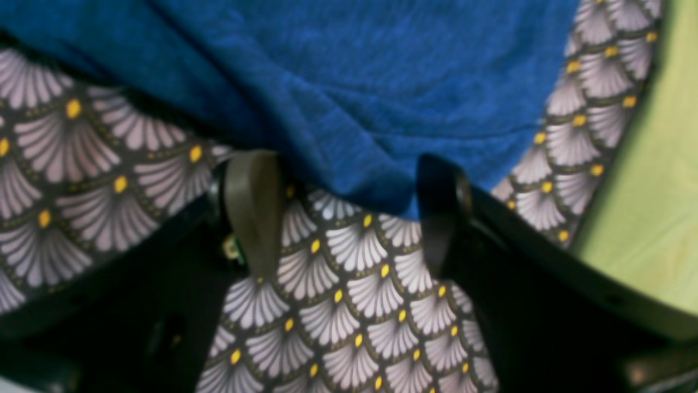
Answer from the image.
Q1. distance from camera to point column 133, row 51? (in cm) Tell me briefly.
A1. From where the picture was taken, point column 133, row 51 is about 9.6 centimeters away.

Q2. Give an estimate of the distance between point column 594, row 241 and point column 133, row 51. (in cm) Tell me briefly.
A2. The distance of point column 594, row 241 from point column 133, row 51 is about 24.3 centimeters.

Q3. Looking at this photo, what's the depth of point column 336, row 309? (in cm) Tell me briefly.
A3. The distance from the camera to point column 336, row 309 is 14.6 centimeters.

